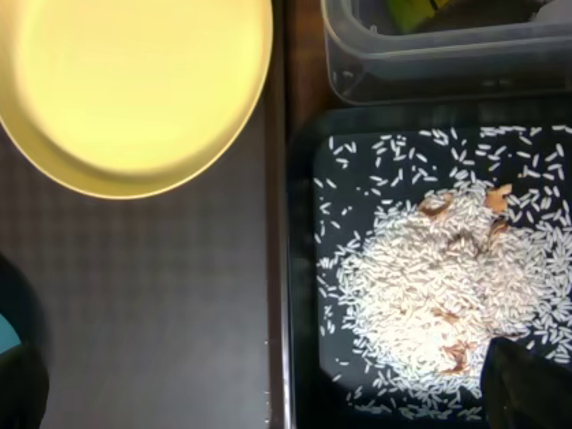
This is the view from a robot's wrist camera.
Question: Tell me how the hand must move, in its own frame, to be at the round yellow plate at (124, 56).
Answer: Left 8.3 cm; up 4.8 cm; forward 22.0 cm.

